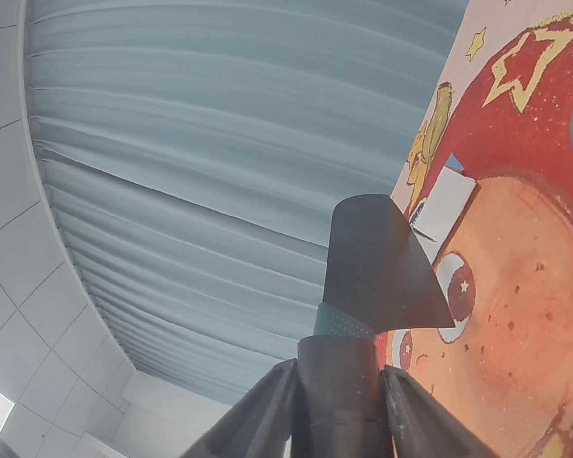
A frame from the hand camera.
So how far away from us is the spot at (454, 313) in this picture? -> 135 millimetres
So how far away from us is the spot at (482, 96) in this picture? -> 161 millimetres
So how far away from us is the spot at (210, 80) in this picture? -> 875 millimetres
So how far away from us is the spot at (173, 297) in this picture? -> 1749 millimetres
So how far away from us is the spot at (475, 374) in this picture? -> 96 millimetres
So how far away from us is the spot at (531, 293) in this picture? -> 77 millimetres
